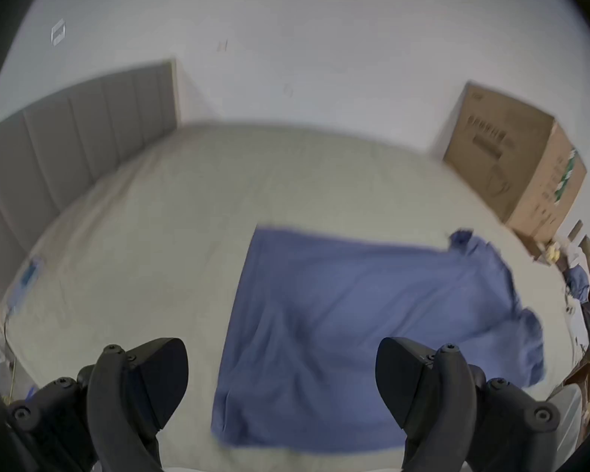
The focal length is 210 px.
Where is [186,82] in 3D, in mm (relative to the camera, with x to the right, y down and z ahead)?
(-556, -823, 827)

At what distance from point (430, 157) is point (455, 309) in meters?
0.898

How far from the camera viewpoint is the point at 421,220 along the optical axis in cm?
46.9

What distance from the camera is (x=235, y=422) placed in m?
0.159

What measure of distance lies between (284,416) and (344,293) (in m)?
0.184

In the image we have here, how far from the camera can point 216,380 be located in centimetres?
19.7

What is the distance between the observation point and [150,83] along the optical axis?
23.46 inches

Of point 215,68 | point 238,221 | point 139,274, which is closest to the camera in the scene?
point 139,274

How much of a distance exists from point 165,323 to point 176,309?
2.6 cm

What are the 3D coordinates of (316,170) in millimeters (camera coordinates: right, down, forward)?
(60, -179, 563)

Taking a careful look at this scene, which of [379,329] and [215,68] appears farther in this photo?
[215,68]

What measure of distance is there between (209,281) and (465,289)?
46.3 centimetres

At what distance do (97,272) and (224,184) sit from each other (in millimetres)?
336

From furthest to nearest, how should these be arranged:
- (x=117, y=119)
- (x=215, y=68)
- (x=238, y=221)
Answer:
(x=215, y=68) > (x=117, y=119) > (x=238, y=221)

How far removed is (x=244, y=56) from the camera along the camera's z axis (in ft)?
2.486

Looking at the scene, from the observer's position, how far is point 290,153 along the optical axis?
24.69 inches

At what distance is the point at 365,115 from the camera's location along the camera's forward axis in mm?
933

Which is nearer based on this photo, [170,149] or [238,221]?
[238,221]

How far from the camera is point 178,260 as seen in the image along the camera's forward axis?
0.308 metres

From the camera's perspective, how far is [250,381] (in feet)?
0.656

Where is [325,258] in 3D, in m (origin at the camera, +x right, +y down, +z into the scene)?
(0.050, 0.037, 0.342)

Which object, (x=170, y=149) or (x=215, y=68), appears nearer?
(x=170, y=149)

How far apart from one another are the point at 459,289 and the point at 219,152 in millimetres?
711
